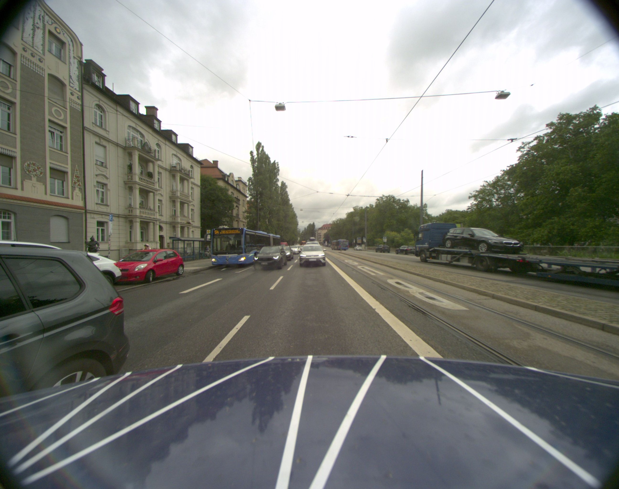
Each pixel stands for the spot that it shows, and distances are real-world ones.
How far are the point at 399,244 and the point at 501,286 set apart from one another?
130ft

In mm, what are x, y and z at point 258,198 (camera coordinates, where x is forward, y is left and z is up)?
(49660, 11827, 11175)

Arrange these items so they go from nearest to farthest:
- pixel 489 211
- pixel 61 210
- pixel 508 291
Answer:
pixel 508 291, pixel 61 210, pixel 489 211

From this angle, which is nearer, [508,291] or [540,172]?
[508,291]

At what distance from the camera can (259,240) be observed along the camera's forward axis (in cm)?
2300

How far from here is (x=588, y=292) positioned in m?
7.29

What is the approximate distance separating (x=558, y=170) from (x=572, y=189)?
4.26 metres

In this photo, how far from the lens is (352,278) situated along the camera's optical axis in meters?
10.2

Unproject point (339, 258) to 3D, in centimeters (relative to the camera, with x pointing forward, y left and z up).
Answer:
(2310, -303, -121)

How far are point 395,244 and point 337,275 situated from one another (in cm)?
4101

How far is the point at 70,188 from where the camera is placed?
727 inches

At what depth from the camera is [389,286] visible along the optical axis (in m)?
8.02

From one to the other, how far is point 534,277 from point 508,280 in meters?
2.54

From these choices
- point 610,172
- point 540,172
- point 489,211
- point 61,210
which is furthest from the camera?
point 489,211

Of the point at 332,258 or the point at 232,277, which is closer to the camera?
the point at 232,277

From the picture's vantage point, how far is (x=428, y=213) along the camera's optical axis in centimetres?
7200

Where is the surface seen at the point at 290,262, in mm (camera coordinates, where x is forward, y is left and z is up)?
(20183, 1929, -1422)

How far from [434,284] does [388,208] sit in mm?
68022

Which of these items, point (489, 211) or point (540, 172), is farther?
point (489, 211)

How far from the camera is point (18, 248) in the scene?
1515 cm

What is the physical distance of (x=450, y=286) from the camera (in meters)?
7.49

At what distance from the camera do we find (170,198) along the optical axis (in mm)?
31414

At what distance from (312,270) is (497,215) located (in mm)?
51151
